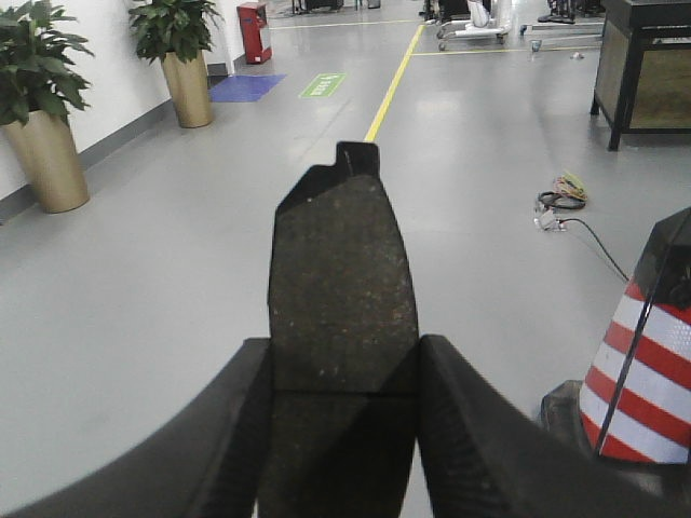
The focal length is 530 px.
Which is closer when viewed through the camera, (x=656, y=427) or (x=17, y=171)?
(x=656, y=427)

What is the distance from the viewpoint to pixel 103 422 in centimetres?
153.4

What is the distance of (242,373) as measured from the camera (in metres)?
0.102

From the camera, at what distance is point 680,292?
3.320ft

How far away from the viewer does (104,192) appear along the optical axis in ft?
9.859

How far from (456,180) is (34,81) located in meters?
2.060

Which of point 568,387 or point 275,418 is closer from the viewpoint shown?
point 275,418

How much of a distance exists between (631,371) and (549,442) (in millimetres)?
1189

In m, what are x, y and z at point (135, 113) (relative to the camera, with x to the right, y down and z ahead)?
(-1.432, -0.883, 3.698)

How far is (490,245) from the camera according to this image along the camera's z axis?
2.189 meters

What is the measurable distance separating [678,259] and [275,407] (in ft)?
3.537

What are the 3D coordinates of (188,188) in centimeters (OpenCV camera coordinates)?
(-85.2, -29.4, 293.6)

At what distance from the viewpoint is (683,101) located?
8.955 feet

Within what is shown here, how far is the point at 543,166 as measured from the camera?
281.1 cm

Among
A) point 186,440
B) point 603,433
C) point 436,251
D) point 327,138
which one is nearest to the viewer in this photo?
point 186,440

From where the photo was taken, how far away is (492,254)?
212.5cm

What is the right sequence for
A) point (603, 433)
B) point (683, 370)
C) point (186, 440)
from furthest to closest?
point (603, 433), point (683, 370), point (186, 440)

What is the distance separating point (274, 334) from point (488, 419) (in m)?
0.050

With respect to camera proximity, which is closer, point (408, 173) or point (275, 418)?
point (275, 418)

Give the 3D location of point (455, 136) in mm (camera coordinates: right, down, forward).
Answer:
(687, -652, 3304)

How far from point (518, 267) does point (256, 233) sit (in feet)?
3.728

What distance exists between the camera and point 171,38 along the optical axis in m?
3.448

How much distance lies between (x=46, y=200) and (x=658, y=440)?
9.256 feet
